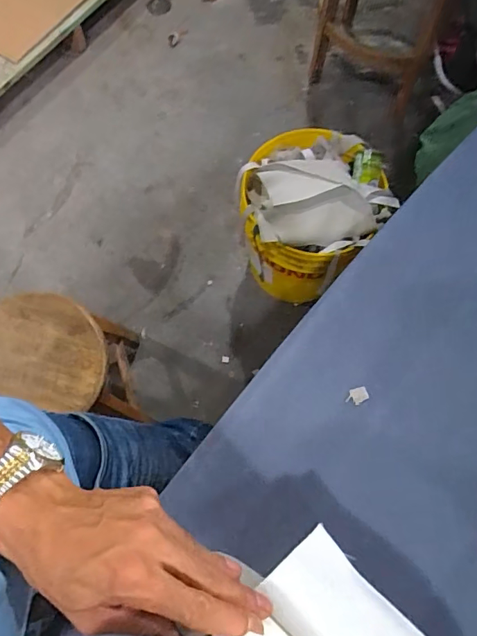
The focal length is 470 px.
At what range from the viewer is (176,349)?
128.0 centimetres

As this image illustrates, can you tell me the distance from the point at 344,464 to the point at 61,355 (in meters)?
0.545

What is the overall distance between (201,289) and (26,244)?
0.592m

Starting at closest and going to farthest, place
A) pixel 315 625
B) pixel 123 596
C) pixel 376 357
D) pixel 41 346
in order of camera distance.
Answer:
pixel 123 596 → pixel 315 625 → pixel 376 357 → pixel 41 346

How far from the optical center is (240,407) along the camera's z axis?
0.525 metres

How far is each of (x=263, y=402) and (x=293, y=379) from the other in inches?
1.70

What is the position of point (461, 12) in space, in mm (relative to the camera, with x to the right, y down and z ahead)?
(528, -725, 1102)

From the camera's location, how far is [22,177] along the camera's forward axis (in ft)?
5.051

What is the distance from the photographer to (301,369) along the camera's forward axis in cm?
53.0

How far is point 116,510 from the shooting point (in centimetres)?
29.1

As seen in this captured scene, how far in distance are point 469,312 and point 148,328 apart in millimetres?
903

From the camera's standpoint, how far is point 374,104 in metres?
1.538

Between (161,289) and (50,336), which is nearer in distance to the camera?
(50,336)

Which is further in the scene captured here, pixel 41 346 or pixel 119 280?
pixel 119 280

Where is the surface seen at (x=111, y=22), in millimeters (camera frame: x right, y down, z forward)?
(-436, -1018, 1601)

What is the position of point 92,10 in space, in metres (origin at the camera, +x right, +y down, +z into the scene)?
(-0.481, -1.013, 1.533)

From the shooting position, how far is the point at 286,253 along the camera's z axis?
1.002 m

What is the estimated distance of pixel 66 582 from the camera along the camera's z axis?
0.872 feet

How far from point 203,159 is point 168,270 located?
0.357 m

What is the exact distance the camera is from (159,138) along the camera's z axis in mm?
1598

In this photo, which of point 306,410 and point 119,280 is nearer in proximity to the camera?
point 306,410

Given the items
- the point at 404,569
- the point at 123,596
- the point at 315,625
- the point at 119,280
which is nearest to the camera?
the point at 123,596

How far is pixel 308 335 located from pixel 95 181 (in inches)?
45.66
